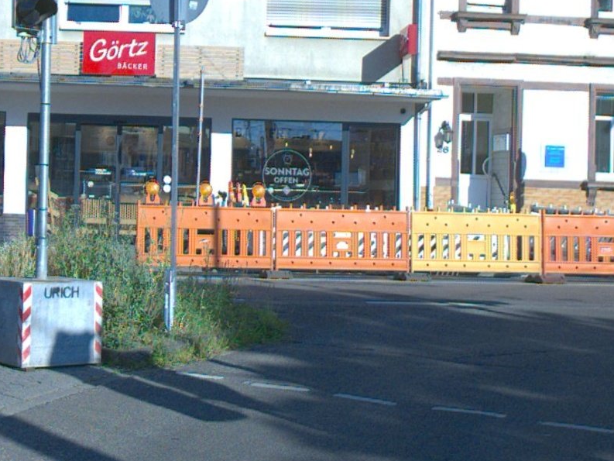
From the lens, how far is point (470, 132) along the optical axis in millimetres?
29315

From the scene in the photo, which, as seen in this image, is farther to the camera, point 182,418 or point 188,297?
point 188,297

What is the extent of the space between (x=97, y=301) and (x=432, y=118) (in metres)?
17.4

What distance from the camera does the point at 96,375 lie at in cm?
914

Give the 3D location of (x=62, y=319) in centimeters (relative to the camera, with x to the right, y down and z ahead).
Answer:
(-185, 64, 935)

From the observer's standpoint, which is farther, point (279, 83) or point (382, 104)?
point (382, 104)

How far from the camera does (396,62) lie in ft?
85.1

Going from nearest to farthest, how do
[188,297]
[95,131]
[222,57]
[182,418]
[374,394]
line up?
[182,418]
[374,394]
[188,297]
[222,57]
[95,131]

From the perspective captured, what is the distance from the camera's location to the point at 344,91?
24507 mm

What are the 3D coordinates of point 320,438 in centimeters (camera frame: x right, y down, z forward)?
(7, 115, 733)

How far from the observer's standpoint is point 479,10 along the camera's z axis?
2667 cm

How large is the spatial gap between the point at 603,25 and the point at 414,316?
1485cm

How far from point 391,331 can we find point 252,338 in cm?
183

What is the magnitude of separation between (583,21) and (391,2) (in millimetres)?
4227

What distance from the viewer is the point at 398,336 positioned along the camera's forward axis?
12310mm

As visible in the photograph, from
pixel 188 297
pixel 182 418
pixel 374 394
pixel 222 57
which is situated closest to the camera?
pixel 182 418

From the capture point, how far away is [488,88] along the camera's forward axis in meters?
27.0

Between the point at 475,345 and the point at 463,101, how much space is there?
16.3 meters

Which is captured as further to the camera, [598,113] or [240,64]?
[598,113]

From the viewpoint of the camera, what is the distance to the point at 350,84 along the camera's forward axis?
2580 cm

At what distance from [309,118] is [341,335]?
1399 centimetres

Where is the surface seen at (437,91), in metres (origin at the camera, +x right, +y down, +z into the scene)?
(2.56, -2.63, 25.15)

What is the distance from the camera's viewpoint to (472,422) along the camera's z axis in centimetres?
811
